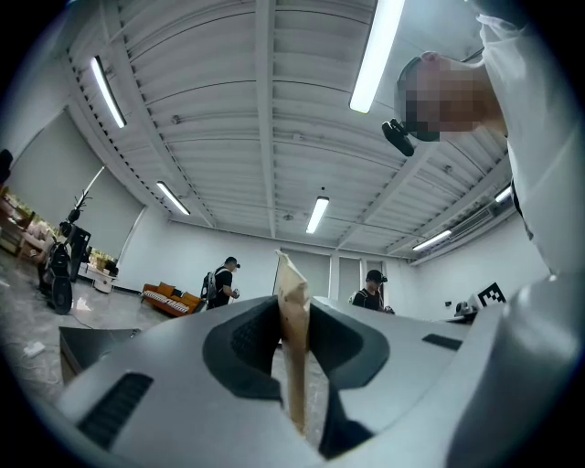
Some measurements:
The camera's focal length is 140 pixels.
Q1. distance camera the spot at (190, 181)
[centimetres]
A1. 238 cm

Q2. Which one is closer to the lens, the spot at (201, 128) or the spot at (333, 265), in this image?
A2. The spot at (201, 128)

Q3. Which is closest to the camera between the spot at (302, 187) and the spot at (242, 143)?
A3. The spot at (242, 143)

Q4. i need the depth for the spot at (313, 260)
[centimetres]
A4. 399 cm

Q5. Between the spot at (190, 181) and the spot at (242, 143), how far is it (centimetres)?
A5. 161 cm

Q6. Can you measure the spot at (313, 260) to the spot at (201, 128) (centimetres)?
A6. 389 cm

Q7. Looking at this photo, what's the depth of the spot at (408, 306) (centimetres)?
A7. 348 cm

